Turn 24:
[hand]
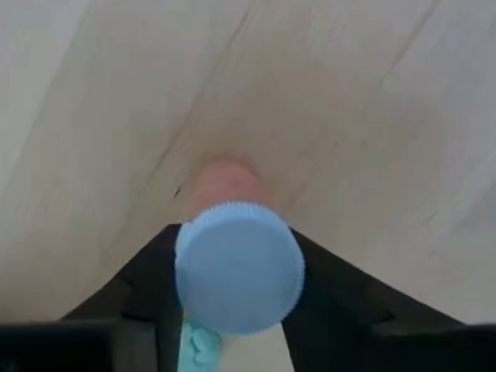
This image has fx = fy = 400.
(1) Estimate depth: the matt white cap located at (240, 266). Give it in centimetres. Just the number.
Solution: 8.0
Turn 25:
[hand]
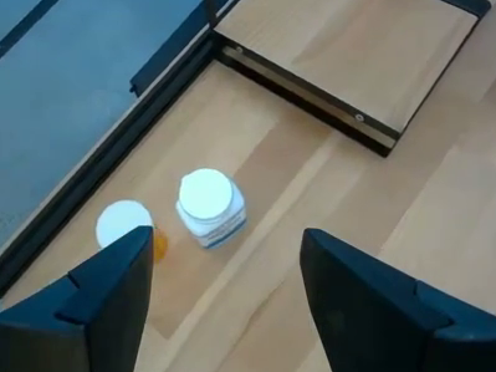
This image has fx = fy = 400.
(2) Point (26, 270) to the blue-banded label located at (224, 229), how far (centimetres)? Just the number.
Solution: 19.9
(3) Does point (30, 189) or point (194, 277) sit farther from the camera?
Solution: point (30, 189)
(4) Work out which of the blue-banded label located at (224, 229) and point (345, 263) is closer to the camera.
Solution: point (345, 263)
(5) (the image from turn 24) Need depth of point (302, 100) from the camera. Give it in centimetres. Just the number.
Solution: 13.3
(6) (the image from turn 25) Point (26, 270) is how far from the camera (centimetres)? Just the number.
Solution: 35.9
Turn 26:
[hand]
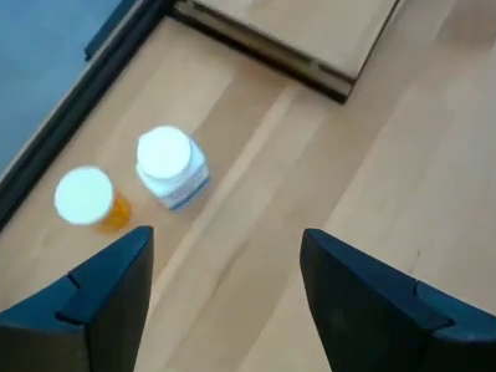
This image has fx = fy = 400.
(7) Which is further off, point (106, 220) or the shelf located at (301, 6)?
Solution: shelf located at (301, 6)
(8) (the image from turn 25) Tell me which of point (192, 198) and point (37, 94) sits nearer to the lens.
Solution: point (192, 198)
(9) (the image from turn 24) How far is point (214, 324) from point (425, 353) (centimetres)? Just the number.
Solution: 4.5
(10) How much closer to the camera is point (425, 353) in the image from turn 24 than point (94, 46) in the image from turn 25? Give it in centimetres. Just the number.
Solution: 145.2
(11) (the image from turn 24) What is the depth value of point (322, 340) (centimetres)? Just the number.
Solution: 7.4
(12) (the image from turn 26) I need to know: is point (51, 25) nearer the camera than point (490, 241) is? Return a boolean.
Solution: false
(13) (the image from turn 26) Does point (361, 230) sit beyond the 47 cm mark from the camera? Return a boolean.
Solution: false
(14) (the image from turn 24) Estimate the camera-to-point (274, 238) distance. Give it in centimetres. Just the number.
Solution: 8.0
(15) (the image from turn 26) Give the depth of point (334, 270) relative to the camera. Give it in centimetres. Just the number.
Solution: 8.9
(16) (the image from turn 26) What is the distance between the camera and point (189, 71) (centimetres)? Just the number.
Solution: 38.8
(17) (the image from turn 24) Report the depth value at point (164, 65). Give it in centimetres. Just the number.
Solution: 13.1
